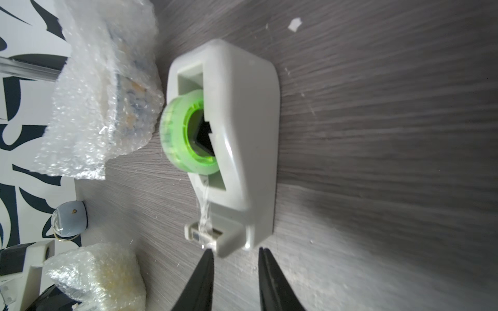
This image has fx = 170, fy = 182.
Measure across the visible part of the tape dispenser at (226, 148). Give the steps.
Physical span: about 6.9 cm
Edge pixels: (161, 145), (278, 151)
Span in the image = sqrt((278 - 161)^2 + (151 - 145)^2) = 117 px
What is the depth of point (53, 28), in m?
0.343
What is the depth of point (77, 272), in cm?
21.4
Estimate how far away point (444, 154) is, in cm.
7.3
